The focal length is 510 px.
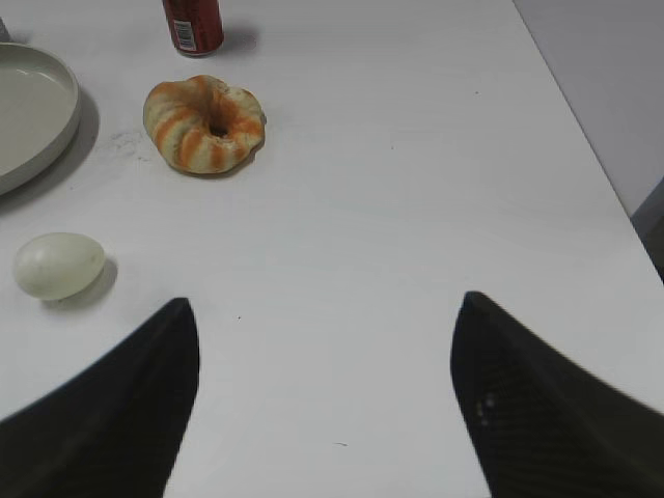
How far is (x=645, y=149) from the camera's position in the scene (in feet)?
1.28

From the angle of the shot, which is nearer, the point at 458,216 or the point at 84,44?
the point at 458,216

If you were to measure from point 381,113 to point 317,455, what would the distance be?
1.001 feet

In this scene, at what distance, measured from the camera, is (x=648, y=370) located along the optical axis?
32.5cm

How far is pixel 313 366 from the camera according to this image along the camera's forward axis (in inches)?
13.06

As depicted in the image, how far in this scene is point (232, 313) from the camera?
35.7 centimetres

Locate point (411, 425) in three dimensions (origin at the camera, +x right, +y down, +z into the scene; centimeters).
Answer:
(4.6, 11.8, 30.7)

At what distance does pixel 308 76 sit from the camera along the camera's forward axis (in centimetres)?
51.5

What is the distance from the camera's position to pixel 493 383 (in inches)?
3.83

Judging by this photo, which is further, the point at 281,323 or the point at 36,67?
the point at 36,67

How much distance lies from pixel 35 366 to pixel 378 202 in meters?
0.27

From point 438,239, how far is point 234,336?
0.546ft

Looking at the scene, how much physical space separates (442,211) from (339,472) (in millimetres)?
208

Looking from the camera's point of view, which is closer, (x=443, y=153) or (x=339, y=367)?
(x=339, y=367)

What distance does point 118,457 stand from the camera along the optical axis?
0.08 metres

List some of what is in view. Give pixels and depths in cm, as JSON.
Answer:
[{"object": "egg", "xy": [59, 266], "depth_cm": 33.2}]

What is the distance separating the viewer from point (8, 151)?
0.44 m

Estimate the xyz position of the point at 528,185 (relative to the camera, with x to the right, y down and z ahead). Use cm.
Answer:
(15.9, -3.7, 41.9)
